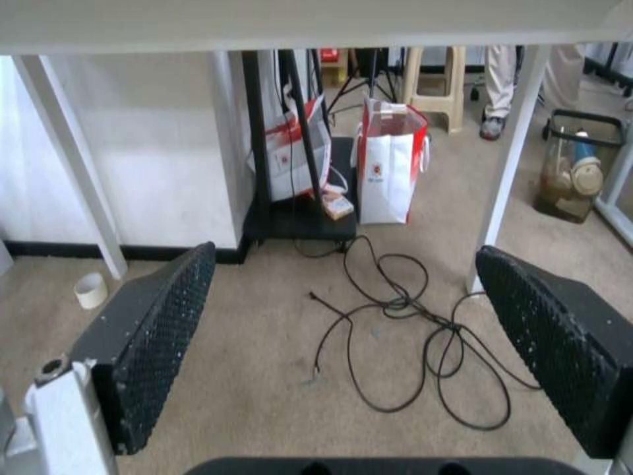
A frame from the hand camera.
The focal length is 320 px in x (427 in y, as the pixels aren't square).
<question>depth from camera for the point at (421,143)
(in meters)</question>
<answer>1.26 m</answer>
<question>Estimate the distance that separates the point at (403,135) and the point at (380,127). (in meters)</question>
<answer>0.10 m</answer>
<question>Along the viewing direction, how far away is the point at (403,135), in meters?</question>
<answer>1.20 m</answer>
